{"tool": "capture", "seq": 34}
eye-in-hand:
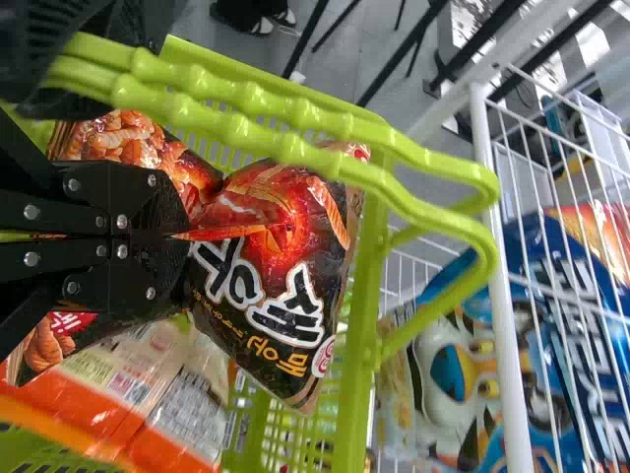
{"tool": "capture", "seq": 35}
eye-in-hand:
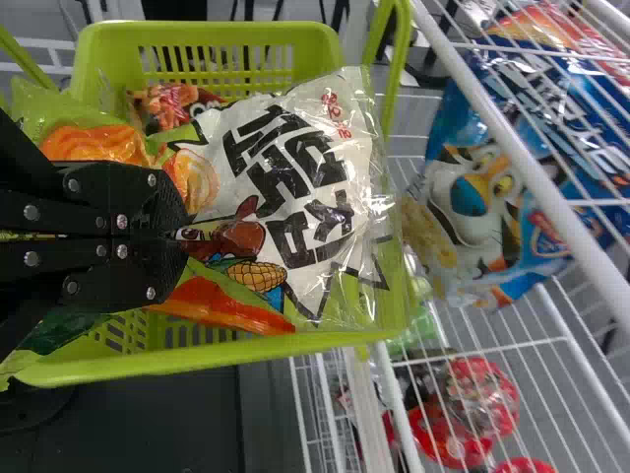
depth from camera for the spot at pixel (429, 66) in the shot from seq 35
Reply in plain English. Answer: Estimated at 216.2 centimeters.
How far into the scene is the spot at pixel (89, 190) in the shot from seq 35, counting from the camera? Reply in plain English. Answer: About 11.8 centimeters from the camera.
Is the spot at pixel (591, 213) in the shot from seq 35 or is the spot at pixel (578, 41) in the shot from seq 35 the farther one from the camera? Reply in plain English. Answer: Looks like the spot at pixel (578, 41) in the shot from seq 35.
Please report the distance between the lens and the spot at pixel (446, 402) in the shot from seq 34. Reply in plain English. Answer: Approximately 37.8 centimeters.
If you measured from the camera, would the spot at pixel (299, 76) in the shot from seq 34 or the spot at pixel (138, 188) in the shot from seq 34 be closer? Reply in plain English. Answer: Going with the spot at pixel (138, 188) in the shot from seq 34.
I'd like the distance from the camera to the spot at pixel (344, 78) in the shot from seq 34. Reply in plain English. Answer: I'd estimate 177.1 centimeters.
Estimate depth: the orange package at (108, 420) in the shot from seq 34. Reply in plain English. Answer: 25.3 centimeters from the camera.
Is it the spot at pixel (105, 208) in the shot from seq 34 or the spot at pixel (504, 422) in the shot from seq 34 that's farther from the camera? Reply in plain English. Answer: It would be the spot at pixel (504, 422) in the shot from seq 34.
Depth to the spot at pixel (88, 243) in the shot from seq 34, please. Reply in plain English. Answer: It's about 11.9 centimeters away.
